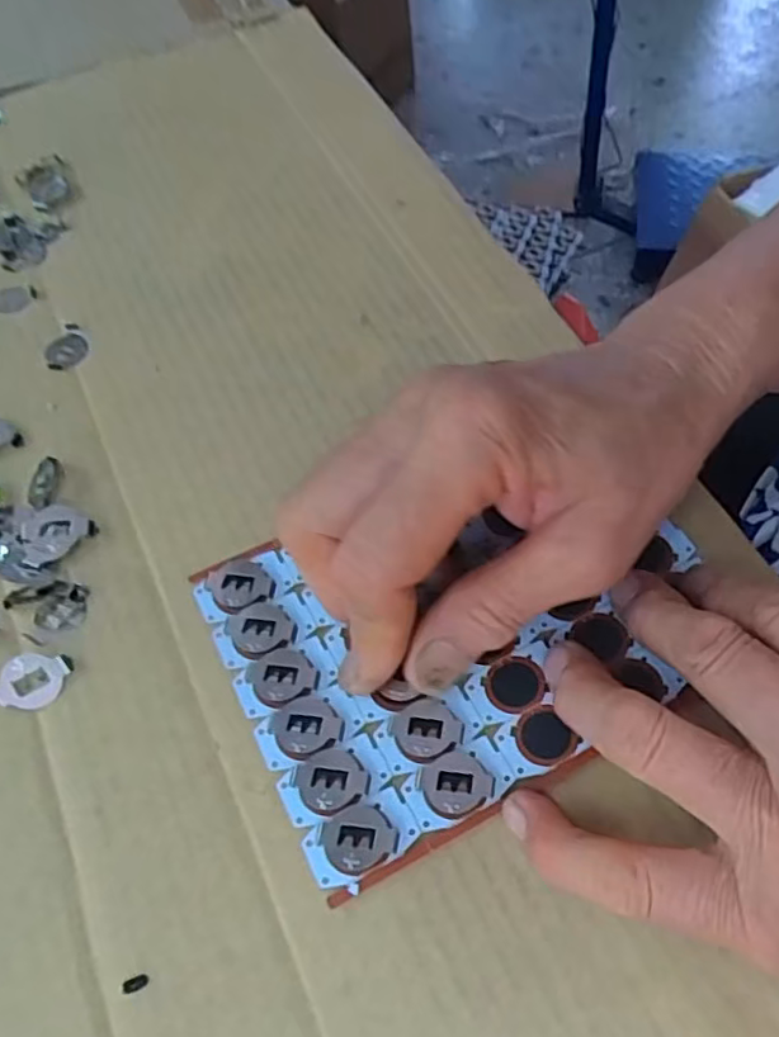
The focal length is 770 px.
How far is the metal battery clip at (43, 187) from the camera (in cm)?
35.2
